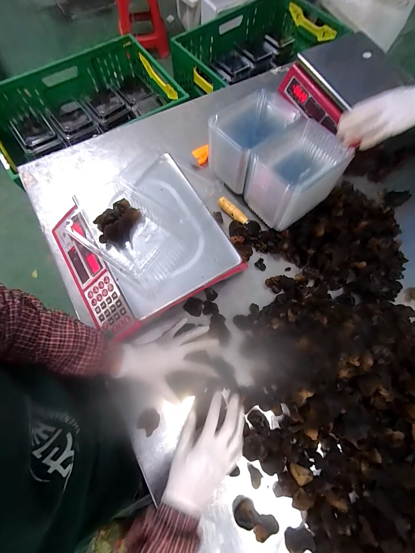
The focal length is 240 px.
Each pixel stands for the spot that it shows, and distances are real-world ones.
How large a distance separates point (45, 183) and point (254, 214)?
21.58 inches

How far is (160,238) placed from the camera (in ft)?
1.554

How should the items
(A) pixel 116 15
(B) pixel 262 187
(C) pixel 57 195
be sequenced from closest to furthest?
(B) pixel 262 187
(C) pixel 57 195
(A) pixel 116 15

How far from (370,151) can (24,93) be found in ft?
3.611

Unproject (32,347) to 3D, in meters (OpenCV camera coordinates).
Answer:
(-0.248, 0.101, 0.342)

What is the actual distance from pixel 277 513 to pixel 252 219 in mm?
585

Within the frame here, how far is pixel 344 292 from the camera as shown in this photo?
1.784 ft

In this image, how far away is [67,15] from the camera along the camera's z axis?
4.840 ft

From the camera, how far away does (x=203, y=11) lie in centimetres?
152.1

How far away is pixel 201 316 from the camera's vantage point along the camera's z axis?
0.515 metres

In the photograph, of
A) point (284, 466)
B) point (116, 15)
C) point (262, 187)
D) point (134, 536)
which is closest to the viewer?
point (134, 536)

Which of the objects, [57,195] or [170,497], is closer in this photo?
[170,497]

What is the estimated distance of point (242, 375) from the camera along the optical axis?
0.481 meters

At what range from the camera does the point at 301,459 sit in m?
0.430

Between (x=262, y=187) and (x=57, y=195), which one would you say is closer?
(x=262, y=187)

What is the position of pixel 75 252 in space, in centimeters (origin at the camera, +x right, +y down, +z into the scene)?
(-27.9, -5.0, 50.9)

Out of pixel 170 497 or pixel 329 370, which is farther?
pixel 329 370

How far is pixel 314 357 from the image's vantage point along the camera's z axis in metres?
0.461

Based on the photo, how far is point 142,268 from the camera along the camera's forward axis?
44.7 cm

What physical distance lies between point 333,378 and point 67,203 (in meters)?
0.725

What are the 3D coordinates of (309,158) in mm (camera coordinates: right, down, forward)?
(232, -268, 546)

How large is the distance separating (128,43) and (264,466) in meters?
1.238

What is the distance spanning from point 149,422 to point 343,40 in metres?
1.025
